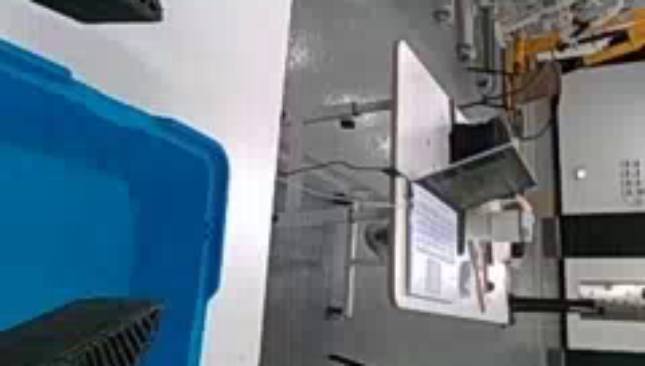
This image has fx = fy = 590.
In this image, the depth of the spot at (571, 135) is roughly 7.52m.
The camera is separated from the spot at (366, 84) by 2.86m.
Between the spot at (458, 170) and the spot at (385, 28), the lens is nearest to the spot at (458, 170).
